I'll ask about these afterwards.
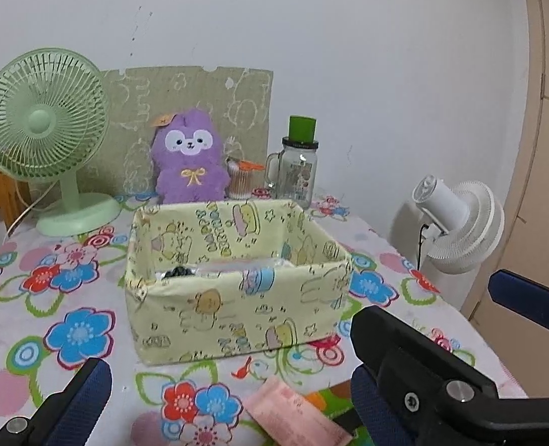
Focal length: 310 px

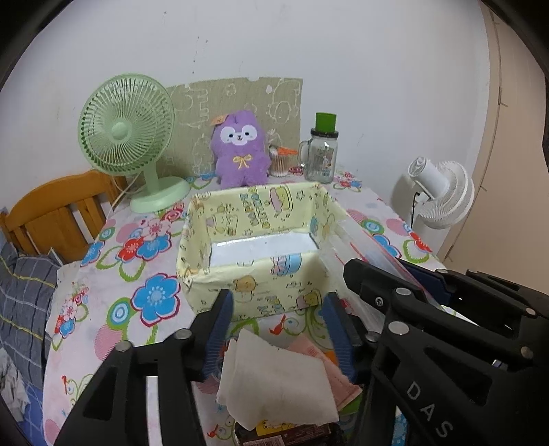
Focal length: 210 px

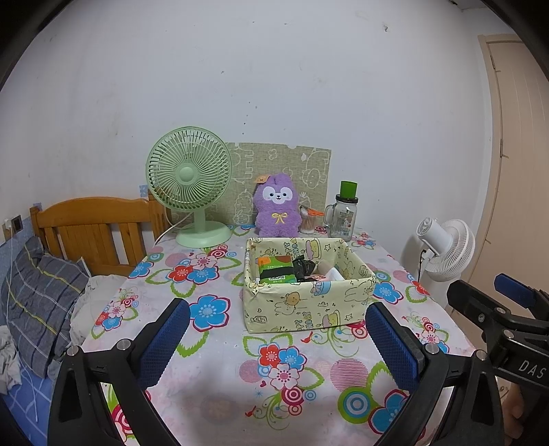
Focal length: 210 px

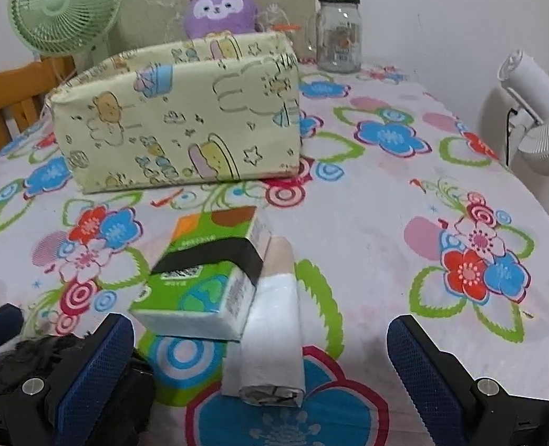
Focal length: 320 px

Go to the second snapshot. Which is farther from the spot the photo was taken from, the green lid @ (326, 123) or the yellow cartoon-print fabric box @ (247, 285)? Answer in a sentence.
My answer is the green lid.
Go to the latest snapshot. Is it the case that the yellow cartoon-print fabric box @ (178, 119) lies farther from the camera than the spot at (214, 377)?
Yep.
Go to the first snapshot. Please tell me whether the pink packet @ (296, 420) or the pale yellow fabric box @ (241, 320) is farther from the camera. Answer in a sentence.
The farther one is the pale yellow fabric box.
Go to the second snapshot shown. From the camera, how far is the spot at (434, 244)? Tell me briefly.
Roughly 111.7 cm from the viewpoint.
